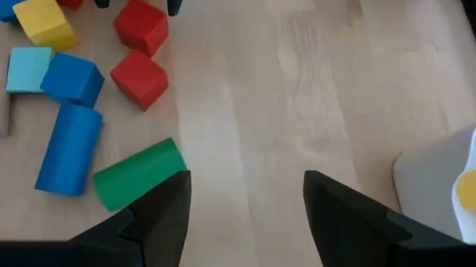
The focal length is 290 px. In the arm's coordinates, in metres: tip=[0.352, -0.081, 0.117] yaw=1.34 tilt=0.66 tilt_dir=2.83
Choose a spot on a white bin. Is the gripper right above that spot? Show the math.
White bin: at (430, 169)
Going straight down, the gripper lands at: (223, 201)
Error right in the image ≈ 0.139 m
Error up in the image ≈ 0.020 m
Image right, in the arm's axes = (cos(yaw), sin(yaw)) = (cos(1.34), sin(1.34)) = (0.229, 0.973)
Image up, in the arm's axes = (-sin(yaw), cos(yaw)) = (-0.973, 0.229)
Move = error right × image right + error up × image up = 0.139 × (0.229, 0.973) + 0.020 × (-0.973, 0.229) = (0.012, 0.140) m
Target = tip + move = (0.352, -0.081) + (0.012, 0.140) = (0.364, 0.059) m
Distance to move = √(0.012² + 0.140²) = 0.141 m
Lined up (within 0.02 m)? 0.141 ≥ 0.02, so no
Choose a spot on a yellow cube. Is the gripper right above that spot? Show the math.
Yellow cube: at (41, 16)
Going straight down, the gripper lands at: (223, 201)
Error right in the image ≈ -0.141 m
Error up in the image ≈ 0.130 m
Image right, in the arm's axes = (cos(yaw), sin(yaw)) = (cos(1.34), sin(1.34)) = (0.229, 0.973)
Image up, in the arm's axes = (-sin(yaw), cos(yaw)) = (-0.973, 0.229)
Move = error right × image right + error up × image up = -0.141 × (0.229, 0.973) + 0.130 × (-0.973, 0.229) = (-0.159, -0.107) m
Target = tip + move = (0.352, -0.081) + (-0.159, -0.107) = (0.193, -0.188) m
Distance to move = √((-0.159)² + (-0.107)²) = 0.192 m
Lined up (within 0.02 m)? 0.192 ≥ 0.02, so no
